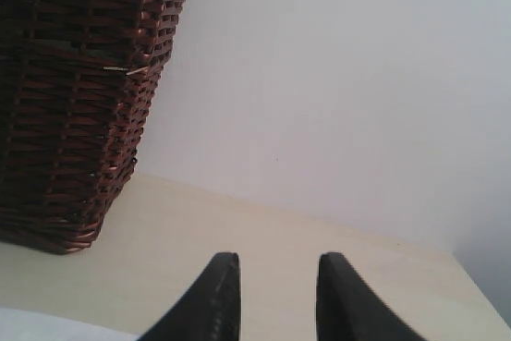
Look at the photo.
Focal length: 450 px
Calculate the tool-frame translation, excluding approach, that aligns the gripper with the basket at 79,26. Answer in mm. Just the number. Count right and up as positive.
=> (-162, 41)
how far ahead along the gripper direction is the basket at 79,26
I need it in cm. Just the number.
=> 30.0
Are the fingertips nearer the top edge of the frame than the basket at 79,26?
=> no
